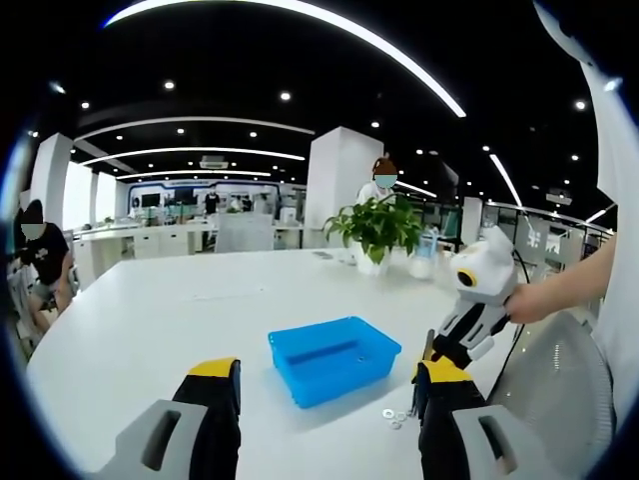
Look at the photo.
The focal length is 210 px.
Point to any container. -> 334,357
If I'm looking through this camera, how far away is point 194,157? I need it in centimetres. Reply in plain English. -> Approximately 396.9 centimetres.
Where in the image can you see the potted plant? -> 377,224
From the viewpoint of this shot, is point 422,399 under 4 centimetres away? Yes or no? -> No
